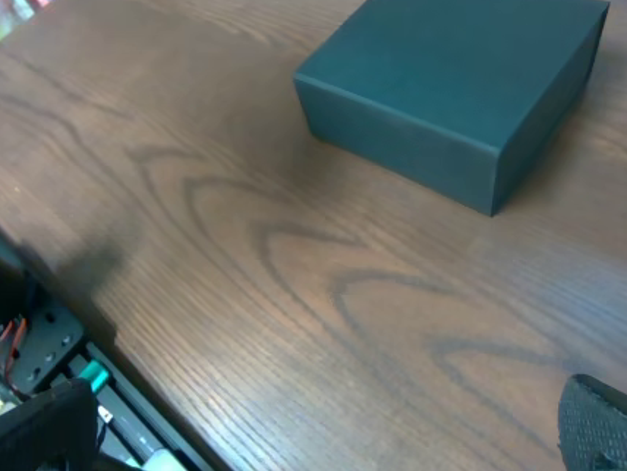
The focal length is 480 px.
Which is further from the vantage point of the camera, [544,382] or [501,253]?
[501,253]

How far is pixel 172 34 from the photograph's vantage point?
687 mm

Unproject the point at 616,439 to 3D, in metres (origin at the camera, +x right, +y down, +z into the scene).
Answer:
(0.048, 0.032, 0.073)

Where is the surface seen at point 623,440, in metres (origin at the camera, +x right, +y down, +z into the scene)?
(0.048, 0.032, 0.072)

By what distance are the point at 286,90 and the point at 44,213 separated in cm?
31.2

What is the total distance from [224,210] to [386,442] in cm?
26.6

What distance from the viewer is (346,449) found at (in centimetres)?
32.8

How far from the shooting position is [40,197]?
1.862 feet

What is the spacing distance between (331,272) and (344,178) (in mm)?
102

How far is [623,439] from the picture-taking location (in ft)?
0.237

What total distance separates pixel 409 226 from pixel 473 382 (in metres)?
0.140

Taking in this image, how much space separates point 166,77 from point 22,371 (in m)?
0.403

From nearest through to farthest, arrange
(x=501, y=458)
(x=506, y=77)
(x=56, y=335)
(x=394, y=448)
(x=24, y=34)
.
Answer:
(x=501, y=458)
(x=394, y=448)
(x=506, y=77)
(x=56, y=335)
(x=24, y=34)

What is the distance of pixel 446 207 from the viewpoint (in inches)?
16.19

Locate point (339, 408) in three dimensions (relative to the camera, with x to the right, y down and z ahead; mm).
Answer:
(19, 126, 344)

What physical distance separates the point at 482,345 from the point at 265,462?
17.7 cm

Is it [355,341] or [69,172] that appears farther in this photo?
[69,172]

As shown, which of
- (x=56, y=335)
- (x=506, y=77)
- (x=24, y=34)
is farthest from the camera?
(x=24, y=34)

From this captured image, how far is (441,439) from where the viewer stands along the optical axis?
316 mm

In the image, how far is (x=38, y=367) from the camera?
39.6cm

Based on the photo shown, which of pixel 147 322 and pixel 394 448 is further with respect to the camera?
pixel 147 322

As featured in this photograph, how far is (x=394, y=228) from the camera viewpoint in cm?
41.4

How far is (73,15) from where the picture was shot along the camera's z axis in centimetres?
80.8
